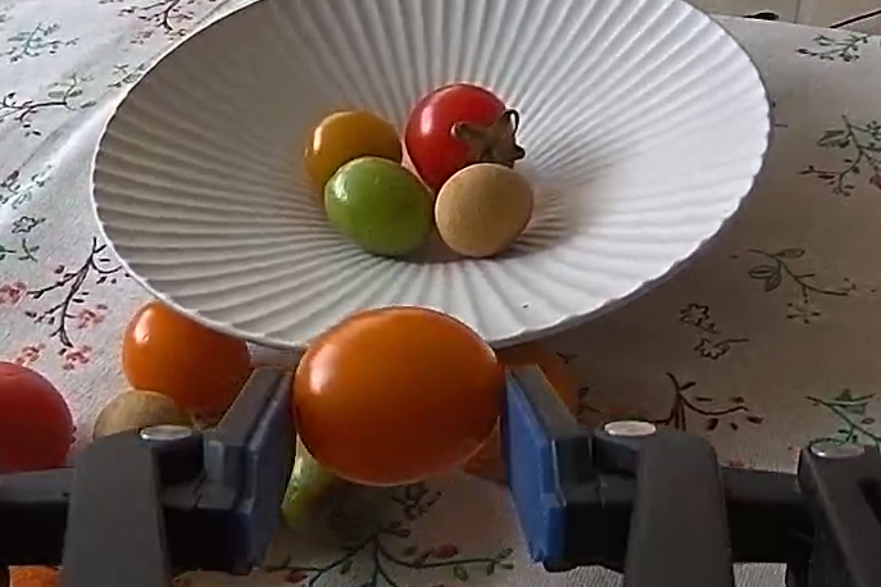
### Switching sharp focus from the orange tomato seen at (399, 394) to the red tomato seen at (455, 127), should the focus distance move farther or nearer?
Farther.

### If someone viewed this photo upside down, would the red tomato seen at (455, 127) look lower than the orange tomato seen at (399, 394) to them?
Yes.

